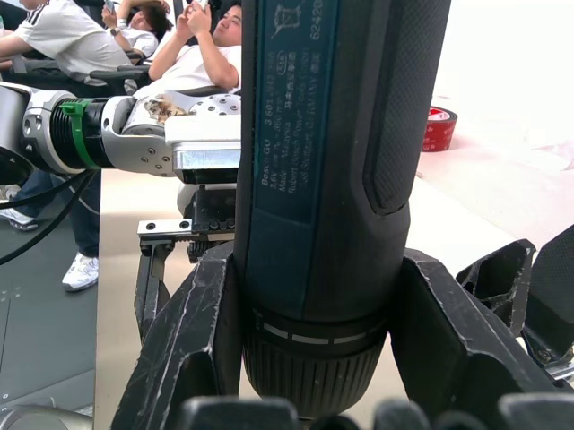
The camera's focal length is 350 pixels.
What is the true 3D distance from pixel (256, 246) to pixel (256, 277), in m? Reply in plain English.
Estimated: 0.007 m.
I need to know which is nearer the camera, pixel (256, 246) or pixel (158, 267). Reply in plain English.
Pixel (256, 246), I think.
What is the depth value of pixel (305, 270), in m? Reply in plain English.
That's 0.065 m.
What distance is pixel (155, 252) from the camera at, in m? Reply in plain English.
Roughly 0.182 m from the viewpoint.
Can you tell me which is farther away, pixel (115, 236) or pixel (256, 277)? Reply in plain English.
My answer is pixel (115, 236).
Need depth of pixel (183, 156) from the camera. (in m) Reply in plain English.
Close to 0.175 m.
